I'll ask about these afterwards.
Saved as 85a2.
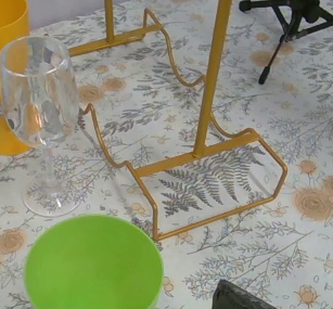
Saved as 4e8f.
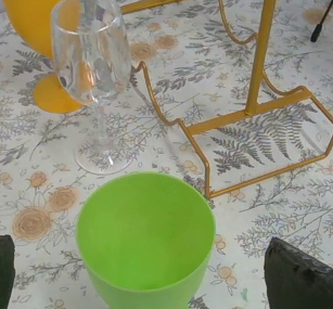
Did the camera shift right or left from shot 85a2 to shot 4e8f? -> Left.
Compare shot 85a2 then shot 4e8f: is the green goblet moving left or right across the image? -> Right.
